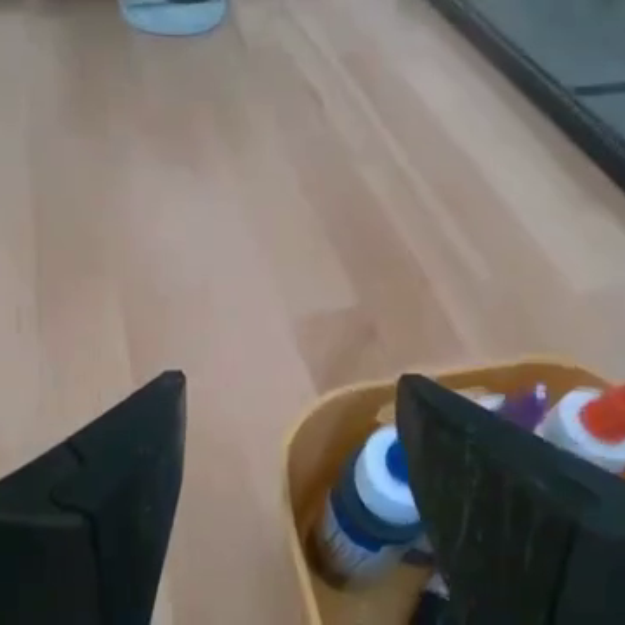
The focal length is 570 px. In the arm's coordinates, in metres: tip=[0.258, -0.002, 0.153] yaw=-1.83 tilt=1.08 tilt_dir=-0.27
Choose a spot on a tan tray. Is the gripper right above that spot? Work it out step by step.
Tan tray: at (332, 431)
Going straight down, the gripper lands at: (254, 618)
Offset right in the picture ≈ 0.028 m
Offset up in the picture ≈ 0.052 m
Picture right, in the arm's axes = (cos(yaw), sin(yaw)) = (cos(-1.83), sin(-1.83)) = (-0.256, -0.967)
Picture up, in the arm's axes = (-sin(yaw), cos(yaw)) = (0.967, -0.256)
Move = offset right · picture right + offset up · picture up = 0.028 · (-0.256, -0.967) + 0.052 · (0.967, -0.256) = (0.043, -0.040) m
Goal = tip + move = (0.258, -0.002) + (0.043, -0.040) = (0.301, -0.042) m
Length of the move = √(0.043² + (-0.040)²) = 0.059 m
Lined up (within 0.02 m)? 0.059 ≥ 0.02, so no
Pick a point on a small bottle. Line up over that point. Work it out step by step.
Small bottle: at (591, 424)
Going straight down, the gripper lands at: (254, 618)
Offset right in the picture ≈ 0.108 m
Offset up in the picture ≈ 0.038 m
Picture right, in the arm's axes = (cos(yaw), sin(yaw)) = (cos(-1.83), sin(-1.83)) = (-0.256, -0.967)
Picture up, in the arm's axes = (-sin(yaw), cos(yaw)) = (0.967, -0.256)
Move = offset right · picture right + offset up · picture up = 0.108 · (-0.256, -0.967) + 0.038 · (0.967, -0.256) = (0.009, -0.114) m
Goal = tip + move = (0.258, -0.002) + (0.009, -0.114) = (0.267, -0.116) m
Length of the move = √(0.009² + (-0.114)²) = 0.114 m
Lined up before the move (within 0.02 m)? 0.114 ≥ 0.02, so no
